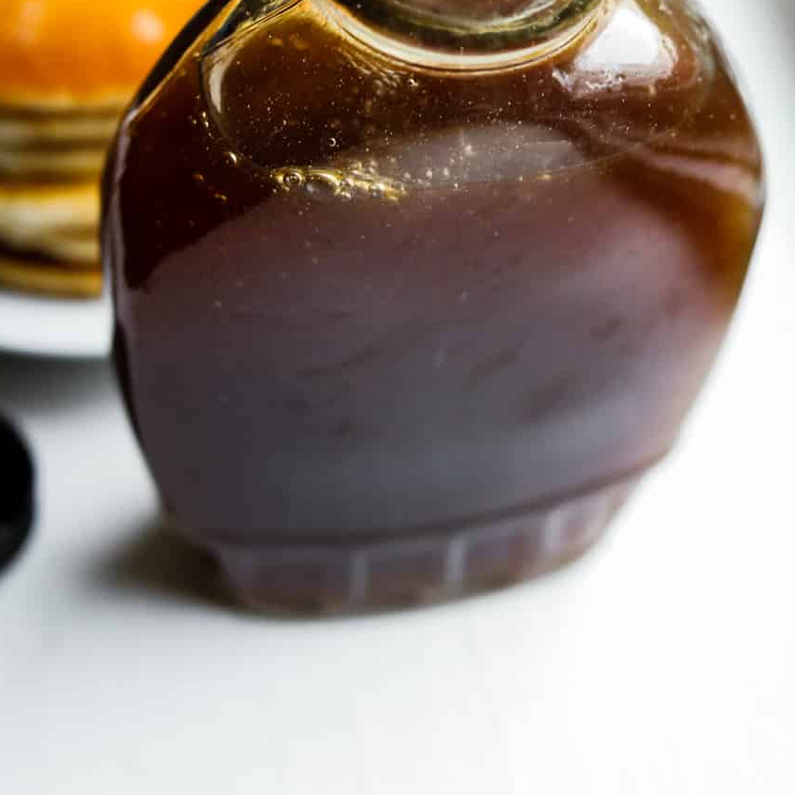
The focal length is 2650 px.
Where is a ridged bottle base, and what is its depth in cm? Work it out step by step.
Pixel: (413, 561)
Edges: (223, 586), (607, 523)
Apparent size = sqrt((607 - 223)**2 + (586 - 523)**2) = 389 px
Physical size ~ 6.6 cm
Depth = focal length * physical size / apparent size = 2650 * 6.6 / 389 = 45.0 cm
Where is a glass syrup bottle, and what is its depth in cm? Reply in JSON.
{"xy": [437, 171], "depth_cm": 36.4}
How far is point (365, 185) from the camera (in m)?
0.365
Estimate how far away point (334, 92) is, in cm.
36.3
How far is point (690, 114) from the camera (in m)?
0.375
